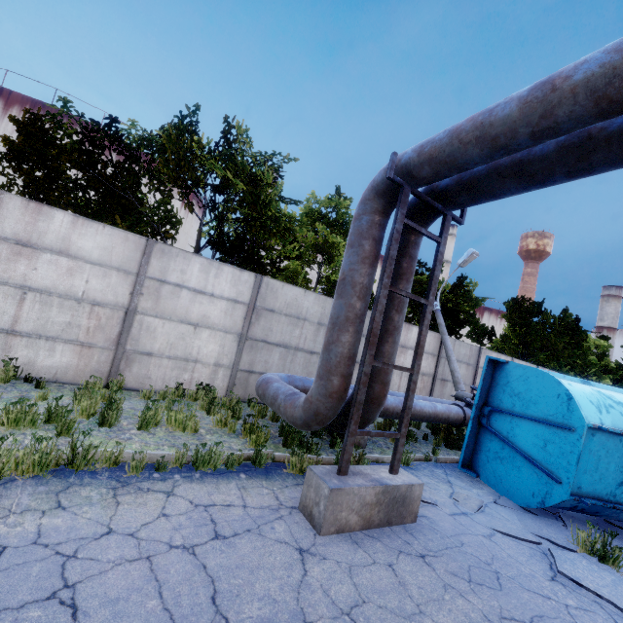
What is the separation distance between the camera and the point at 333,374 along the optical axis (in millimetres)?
4730

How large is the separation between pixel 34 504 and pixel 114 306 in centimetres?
506

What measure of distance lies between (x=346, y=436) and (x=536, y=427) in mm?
4531

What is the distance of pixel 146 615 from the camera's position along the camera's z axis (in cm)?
235

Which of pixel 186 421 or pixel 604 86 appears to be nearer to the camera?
pixel 604 86

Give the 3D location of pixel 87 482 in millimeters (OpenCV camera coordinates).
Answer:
(-2705, 2060, 3756)

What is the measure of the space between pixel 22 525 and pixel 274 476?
3.08m

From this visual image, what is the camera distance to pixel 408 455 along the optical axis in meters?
7.42

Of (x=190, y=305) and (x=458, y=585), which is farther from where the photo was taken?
(x=190, y=305)

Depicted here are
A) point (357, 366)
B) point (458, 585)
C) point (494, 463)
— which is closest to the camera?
point (458, 585)

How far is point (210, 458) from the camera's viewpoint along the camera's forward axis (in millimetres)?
4801

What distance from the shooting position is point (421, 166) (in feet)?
13.8

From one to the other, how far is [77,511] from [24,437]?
202 centimetres

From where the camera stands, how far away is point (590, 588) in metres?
3.90

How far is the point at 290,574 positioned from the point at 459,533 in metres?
2.97

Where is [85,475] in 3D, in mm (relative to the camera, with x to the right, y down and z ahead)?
(-2818, 2042, 3879)

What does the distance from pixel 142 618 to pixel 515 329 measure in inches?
958

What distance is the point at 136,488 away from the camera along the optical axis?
388cm

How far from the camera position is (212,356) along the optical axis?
28.3 ft

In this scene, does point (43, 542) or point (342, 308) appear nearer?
point (43, 542)

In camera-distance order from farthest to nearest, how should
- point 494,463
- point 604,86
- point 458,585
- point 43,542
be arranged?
point 494,463, point 458,585, point 43,542, point 604,86

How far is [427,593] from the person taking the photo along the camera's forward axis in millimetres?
3283

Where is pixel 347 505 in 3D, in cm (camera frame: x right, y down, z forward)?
(45, 247, 396)
